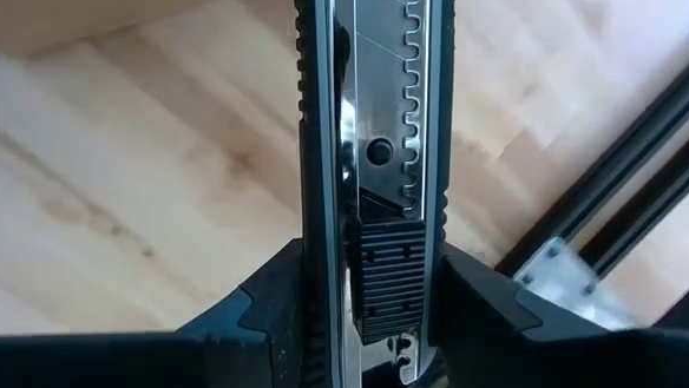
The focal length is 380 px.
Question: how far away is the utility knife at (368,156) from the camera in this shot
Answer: Maybe 0.076 meters.

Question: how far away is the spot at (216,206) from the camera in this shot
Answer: Maybe 0.277 meters.

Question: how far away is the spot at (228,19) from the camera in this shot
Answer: Maybe 0.250 meters.

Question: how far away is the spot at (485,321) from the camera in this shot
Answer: Maybe 0.069 meters.

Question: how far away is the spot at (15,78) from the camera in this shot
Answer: Maybe 0.234 meters.

